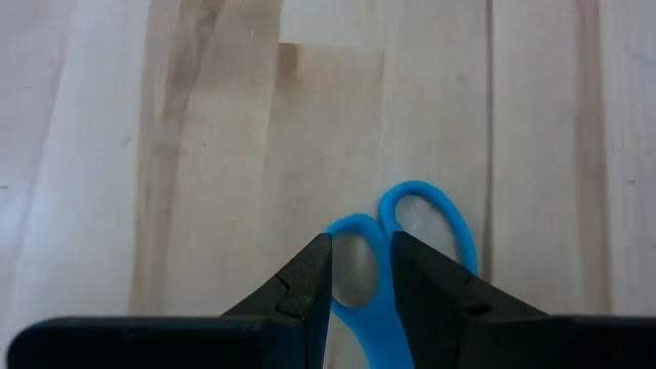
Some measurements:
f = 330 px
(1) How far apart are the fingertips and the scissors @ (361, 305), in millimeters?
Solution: 22 mm
